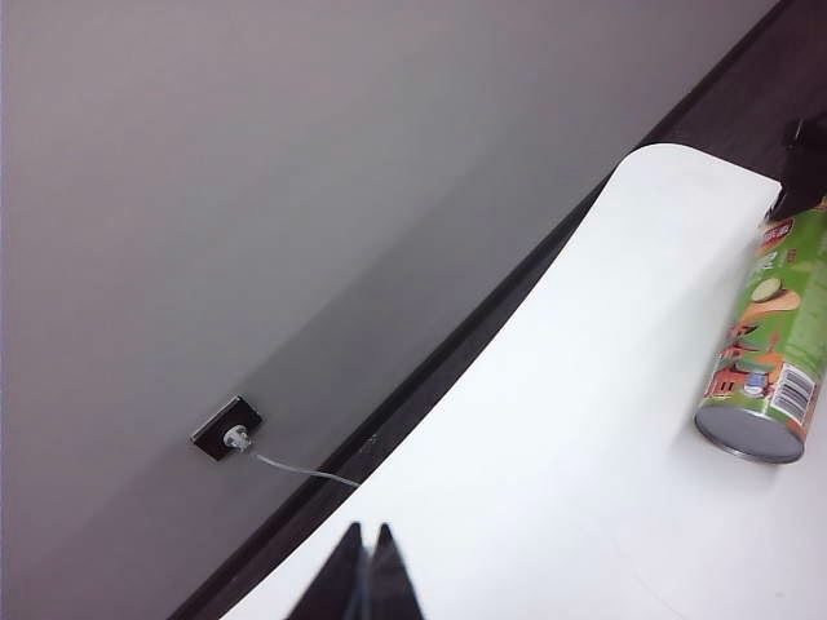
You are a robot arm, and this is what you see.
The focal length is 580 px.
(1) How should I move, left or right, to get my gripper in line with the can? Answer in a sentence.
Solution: I'm going with right.
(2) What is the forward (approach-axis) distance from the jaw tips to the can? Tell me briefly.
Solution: About 23.2 centimeters.
